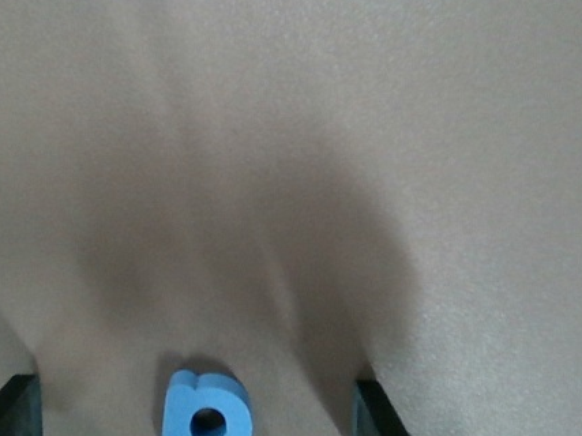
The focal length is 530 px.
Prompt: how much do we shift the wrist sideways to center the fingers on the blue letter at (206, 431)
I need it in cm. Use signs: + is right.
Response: +0.4

